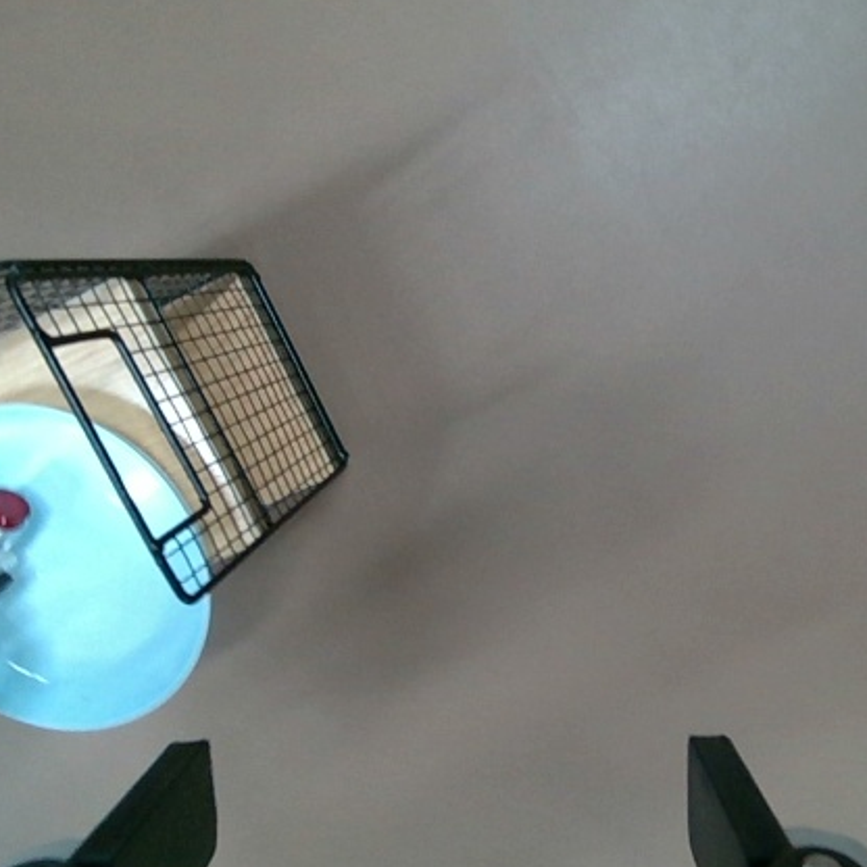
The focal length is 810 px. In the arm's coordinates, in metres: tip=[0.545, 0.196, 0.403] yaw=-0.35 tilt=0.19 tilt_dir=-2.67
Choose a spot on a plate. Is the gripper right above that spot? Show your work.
Plate: pixel (82, 655)
Where the gripper would land: (559, 399)
Gap right in the image ≈ -0.261 m
Gap up in the image ≈ -0.121 m
Image right, in the arm's axes = (cos(yaw), sin(yaw)) = (cos(-0.35), sin(-0.35)) = (0.939, -0.343)
Image up, in the arm's axes = (-sin(yaw), cos(yaw)) = (0.343, 0.939)
Move = gap right × image right + gap up × image up = -0.261 × (0.939, -0.343) + (-0.121) × (0.343, 0.939) = (-0.287, -0.024) m
Target = tip + move = (0.545, 0.196) + (-0.287, -0.024) = (0.258, 0.172) m
Distance to move = √((-0.287)² + (-0.024)²) = 0.288 m
Lined up (within 0.02 m)? 0.288 ≥ 0.02, so no
